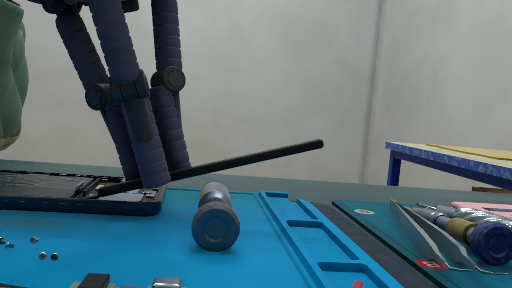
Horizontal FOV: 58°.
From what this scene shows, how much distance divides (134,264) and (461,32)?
203.5 cm

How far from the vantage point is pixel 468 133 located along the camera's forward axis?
5.975 ft

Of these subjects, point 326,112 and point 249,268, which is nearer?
point 249,268

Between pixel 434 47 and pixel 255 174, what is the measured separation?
1.240 m

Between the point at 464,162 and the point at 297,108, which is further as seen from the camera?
the point at 297,108

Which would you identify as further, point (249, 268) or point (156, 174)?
point (156, 174)

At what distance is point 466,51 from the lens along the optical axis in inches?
73.96

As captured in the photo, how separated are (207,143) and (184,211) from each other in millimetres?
2531

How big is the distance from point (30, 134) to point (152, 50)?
83.9cm

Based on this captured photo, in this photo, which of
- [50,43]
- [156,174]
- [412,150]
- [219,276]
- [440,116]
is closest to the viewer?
[219,276]

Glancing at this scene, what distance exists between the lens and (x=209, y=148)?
277.6 cm

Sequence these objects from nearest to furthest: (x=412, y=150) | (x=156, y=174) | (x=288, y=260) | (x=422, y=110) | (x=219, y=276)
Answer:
(x=219, y=276), (x=288, y=260), (x=156, y=174), (x=412, y=150), (x=422, y=110)

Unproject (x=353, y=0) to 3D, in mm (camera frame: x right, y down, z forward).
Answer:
(586, -862, 2800)

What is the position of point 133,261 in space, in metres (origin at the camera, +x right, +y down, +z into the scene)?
(-0.045, 0.043, 0.170)

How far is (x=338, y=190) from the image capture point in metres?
0.395

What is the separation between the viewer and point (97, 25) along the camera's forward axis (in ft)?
0.666

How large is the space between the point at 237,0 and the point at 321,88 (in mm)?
719

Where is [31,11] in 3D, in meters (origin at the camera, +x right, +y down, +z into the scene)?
(-1.247, -0.736, 2.589)

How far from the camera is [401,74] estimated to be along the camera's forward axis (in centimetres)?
247.2

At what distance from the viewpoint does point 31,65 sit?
2614 millimetres

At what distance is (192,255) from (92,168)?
24.5 centimetres

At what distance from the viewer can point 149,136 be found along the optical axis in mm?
222

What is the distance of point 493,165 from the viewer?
2.757 feet
